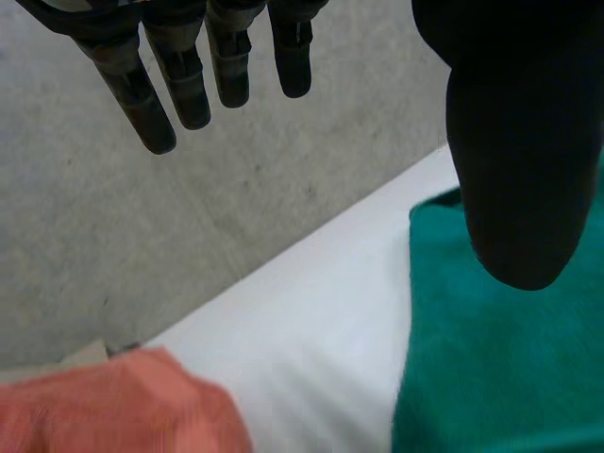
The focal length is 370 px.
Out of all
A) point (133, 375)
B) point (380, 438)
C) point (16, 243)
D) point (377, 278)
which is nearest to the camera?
point (380, 438)

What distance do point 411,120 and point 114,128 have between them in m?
0.622

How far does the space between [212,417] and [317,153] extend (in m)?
0.562

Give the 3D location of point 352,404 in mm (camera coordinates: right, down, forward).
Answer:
(37, 132, 278)

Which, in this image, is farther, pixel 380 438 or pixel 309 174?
pixel 309 174

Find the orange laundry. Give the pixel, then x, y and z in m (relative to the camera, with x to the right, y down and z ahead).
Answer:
(105, 407), at (-0.154, 0.138, 0.286)

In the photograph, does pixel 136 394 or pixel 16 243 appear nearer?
pixel 136 394

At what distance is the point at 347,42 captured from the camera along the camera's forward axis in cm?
77.7

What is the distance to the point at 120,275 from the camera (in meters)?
0.616

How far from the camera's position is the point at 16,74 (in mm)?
544

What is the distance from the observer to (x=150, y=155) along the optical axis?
0.627 m

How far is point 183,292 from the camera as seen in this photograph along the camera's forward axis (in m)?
0.661

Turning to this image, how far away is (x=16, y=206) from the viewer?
0.551 m

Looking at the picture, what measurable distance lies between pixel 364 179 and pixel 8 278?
659mm

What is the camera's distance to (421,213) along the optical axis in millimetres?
457

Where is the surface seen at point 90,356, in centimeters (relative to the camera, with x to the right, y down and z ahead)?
(-26.3, 15.6, 45.4)

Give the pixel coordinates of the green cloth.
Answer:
(491, 359)

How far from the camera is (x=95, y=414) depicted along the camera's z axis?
0.268m

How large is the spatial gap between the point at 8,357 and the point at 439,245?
2.095 feet
